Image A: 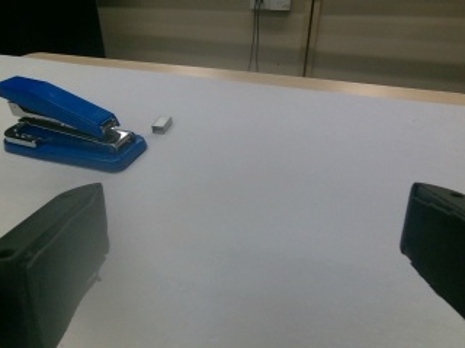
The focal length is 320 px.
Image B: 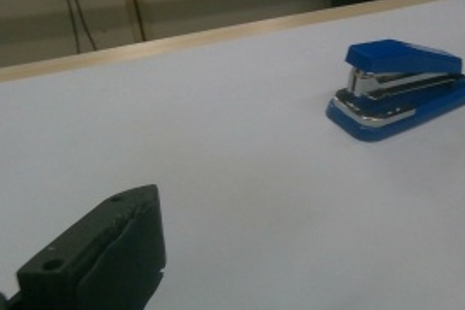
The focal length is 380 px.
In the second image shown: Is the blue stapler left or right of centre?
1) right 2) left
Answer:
1) right
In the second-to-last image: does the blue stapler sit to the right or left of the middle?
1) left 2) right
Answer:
1) left
